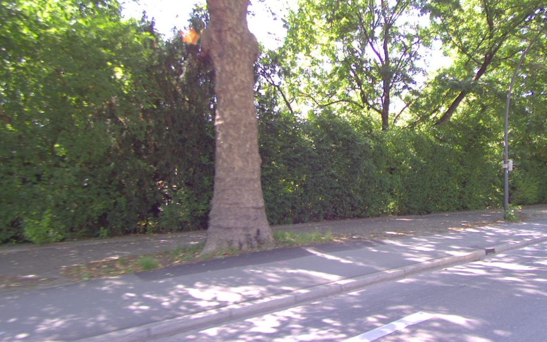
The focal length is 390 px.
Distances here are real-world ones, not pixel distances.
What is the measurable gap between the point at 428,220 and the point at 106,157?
11348mm

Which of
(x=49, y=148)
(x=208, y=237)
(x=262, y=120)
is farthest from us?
(x=262, y=120)

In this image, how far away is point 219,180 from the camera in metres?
7.82

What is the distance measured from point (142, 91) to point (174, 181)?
2.33 m

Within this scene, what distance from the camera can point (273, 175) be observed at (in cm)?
1230

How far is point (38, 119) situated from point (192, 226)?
454 cm

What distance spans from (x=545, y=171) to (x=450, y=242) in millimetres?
22362

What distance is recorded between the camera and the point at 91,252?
325 inches

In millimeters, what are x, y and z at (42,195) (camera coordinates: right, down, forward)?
(-4929, 515, 8848)

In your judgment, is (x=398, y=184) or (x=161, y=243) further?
(x=398, y=184)

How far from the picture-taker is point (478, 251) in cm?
835

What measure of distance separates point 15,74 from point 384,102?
1528cm

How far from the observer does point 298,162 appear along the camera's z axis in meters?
12.7

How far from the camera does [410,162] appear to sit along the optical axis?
54.5ft

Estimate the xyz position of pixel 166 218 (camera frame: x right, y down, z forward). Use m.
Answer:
(-2.80, 1.19, 10.54)

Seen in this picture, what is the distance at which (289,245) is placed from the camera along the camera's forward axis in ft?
25.6

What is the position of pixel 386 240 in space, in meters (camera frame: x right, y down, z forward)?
(2.74, 1.61, 9.25)

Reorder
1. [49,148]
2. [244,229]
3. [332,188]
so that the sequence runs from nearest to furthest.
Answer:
[244,229] < [49,148] < [332,188]

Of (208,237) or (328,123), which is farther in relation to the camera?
(328,123)

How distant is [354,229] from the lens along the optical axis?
11995mm

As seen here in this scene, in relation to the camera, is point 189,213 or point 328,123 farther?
point 328,123

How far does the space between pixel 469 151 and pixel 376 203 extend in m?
6.80

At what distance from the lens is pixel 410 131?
16213mm
